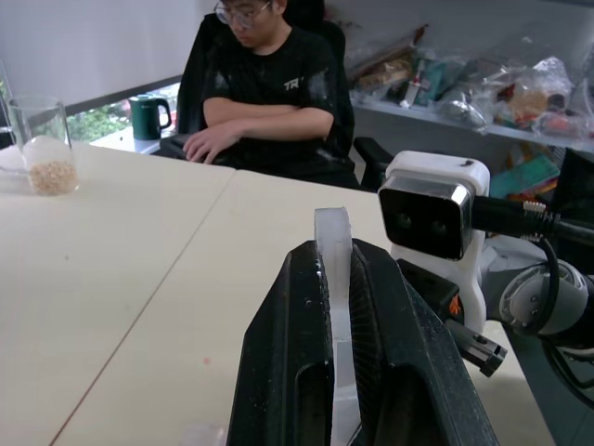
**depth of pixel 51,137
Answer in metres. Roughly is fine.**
0.48

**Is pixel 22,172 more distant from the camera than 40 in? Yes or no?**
No.

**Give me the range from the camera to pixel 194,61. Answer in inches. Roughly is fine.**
41

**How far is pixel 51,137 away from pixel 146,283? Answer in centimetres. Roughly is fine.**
27

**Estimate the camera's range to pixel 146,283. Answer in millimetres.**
376

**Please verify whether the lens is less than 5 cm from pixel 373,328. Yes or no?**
No.

